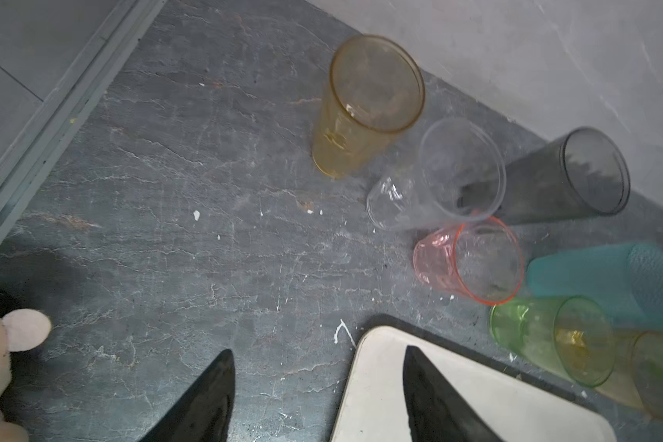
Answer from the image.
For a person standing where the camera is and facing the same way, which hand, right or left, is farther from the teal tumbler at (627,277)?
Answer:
Left
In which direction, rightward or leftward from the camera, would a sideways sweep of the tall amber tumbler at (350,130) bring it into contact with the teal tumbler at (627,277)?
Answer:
Rightward
